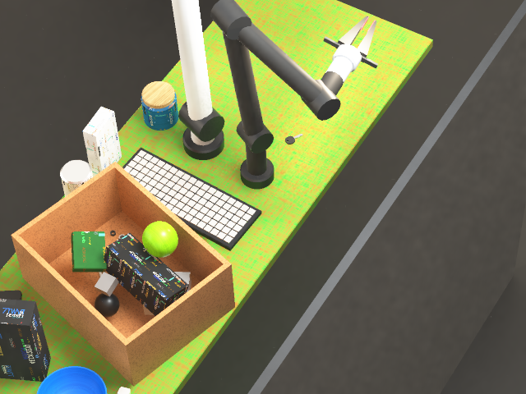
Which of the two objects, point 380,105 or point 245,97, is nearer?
point 245,97

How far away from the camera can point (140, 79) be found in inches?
201.60

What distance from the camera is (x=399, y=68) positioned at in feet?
13.020

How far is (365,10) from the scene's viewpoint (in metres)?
5.275

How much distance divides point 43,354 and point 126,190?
1.465ft

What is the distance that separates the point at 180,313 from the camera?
3.381 m

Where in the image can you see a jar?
(159, 106)

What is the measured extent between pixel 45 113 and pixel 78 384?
1783 mm

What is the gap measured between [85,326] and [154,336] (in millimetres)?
178

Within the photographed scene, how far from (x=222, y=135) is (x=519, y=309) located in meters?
1.206

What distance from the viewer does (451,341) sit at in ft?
13.829

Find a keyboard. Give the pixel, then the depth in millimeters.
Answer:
[193,199], 3716 millimeters

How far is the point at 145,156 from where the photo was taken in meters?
3.801

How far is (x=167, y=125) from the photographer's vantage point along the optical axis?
151.73 inches

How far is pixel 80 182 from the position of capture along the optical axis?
364.3 cm

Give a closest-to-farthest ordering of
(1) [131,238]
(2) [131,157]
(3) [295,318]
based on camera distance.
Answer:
(1) [131,238]
(2) [131,157]
(3) [295,318]

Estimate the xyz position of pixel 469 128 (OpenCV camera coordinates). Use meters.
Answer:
(0.455, -0.151, 3.447)

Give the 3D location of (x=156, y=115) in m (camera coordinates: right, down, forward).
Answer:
(-0.259, -0.199, 3.816)

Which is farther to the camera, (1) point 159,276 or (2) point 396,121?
(2) point 396,121
